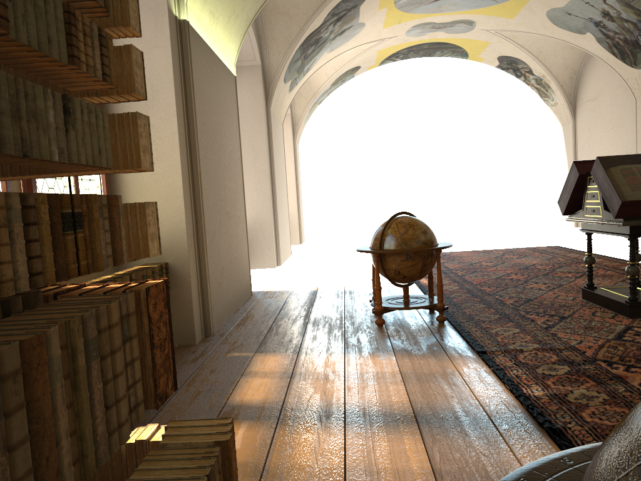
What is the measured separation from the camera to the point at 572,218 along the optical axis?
7.78 meters

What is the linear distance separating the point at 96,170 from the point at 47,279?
0.97 m

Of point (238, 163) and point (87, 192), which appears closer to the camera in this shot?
point (87, 192)

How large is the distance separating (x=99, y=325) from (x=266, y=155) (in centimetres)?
1257

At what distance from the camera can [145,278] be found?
19.5 ft

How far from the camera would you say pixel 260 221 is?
14.5 m

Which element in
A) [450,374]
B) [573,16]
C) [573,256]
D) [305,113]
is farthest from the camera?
[305,113]

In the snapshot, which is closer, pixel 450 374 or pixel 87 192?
pixel 450 374

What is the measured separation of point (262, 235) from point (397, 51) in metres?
11.4

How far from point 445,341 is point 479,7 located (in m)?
14.7

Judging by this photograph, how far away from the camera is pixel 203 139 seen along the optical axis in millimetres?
7395

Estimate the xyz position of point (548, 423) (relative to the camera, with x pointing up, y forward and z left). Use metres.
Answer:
(-1.18, 3.81, -1.57)

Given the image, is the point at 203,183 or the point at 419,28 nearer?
the point at 203,183

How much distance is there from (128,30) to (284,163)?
15154mm

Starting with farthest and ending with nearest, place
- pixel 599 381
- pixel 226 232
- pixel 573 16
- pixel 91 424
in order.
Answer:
1. pixel 573 16
2. pixel 226 232
3. pixel 599 381
4. pixel 91 424

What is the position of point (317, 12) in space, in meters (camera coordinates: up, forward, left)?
(5.81, 13.51, 0.07)

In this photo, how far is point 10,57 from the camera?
74.0 inches

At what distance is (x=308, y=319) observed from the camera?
7874mm

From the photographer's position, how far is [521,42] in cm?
2010

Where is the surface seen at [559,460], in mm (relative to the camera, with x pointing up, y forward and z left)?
(-491, 1305, -563)

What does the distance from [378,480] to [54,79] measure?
8.73 ft

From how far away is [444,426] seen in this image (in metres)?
3.91

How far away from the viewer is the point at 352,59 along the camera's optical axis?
2060 centimetres
